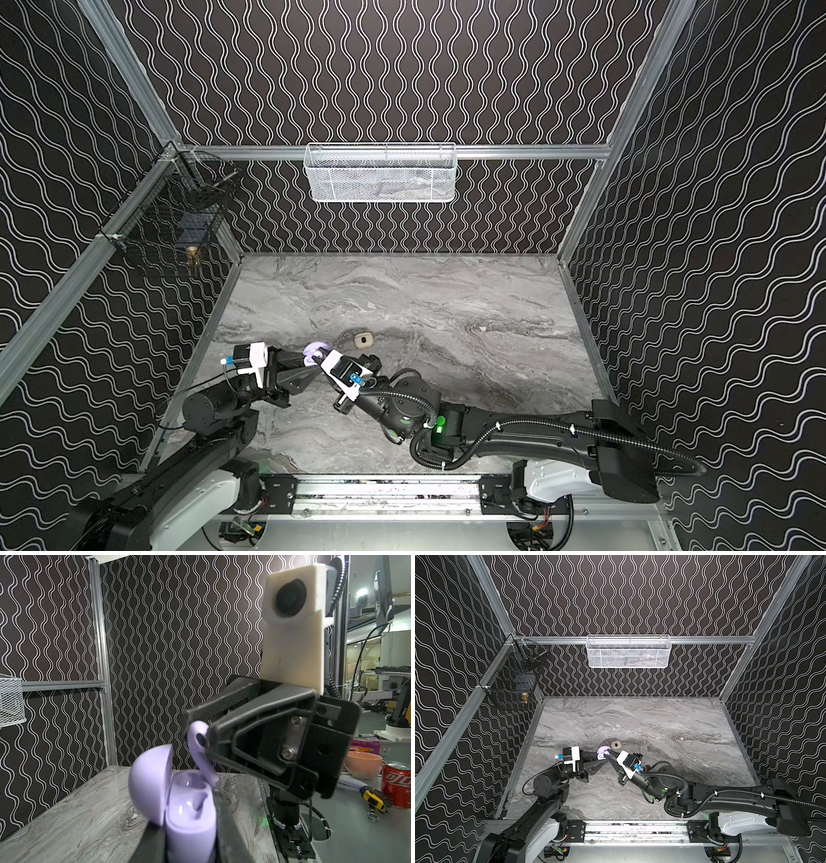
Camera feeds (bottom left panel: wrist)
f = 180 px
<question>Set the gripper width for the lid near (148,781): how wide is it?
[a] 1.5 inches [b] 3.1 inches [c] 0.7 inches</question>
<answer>[c]</answer>
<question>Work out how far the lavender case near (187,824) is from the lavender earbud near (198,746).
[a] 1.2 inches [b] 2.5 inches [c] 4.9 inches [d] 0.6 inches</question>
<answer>[a]</answer>
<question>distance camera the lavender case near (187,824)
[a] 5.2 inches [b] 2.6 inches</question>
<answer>[b]</answer>
